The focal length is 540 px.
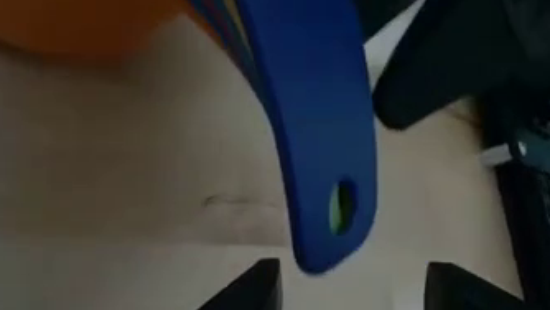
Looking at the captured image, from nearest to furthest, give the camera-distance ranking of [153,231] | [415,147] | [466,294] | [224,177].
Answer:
[466,294] < [153,231] < [224,177] < [415,147]

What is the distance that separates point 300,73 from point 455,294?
0.045 meters

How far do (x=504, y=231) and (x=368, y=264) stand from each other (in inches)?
6.67

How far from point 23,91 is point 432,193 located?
204 mm

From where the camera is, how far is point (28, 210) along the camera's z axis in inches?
4.71

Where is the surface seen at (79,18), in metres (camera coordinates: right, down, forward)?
(-0.042, -0.029, 0.120)

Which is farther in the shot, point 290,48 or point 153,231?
point 153,231

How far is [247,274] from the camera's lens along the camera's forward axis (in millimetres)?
94

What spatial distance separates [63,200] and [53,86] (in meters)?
0.028

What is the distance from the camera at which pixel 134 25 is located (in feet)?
0.423

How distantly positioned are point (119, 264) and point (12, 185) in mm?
30

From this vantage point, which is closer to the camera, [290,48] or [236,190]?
[290,48]

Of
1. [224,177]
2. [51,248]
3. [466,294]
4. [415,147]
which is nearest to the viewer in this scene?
[466,294]

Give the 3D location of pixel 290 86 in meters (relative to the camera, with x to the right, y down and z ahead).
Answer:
(0.003, -0.011, 0.091)

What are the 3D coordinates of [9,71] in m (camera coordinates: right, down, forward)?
(-0.060, -0.019, 0.127)

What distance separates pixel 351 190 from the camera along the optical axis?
0.336ft

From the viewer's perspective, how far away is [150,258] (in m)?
0.138

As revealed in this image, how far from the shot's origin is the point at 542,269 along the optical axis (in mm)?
326

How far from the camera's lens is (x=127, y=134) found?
0.475ft

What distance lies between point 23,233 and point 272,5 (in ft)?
0.240

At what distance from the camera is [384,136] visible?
25.3cm

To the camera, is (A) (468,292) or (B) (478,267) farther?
(B) (478,267)

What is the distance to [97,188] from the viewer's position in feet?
0.437
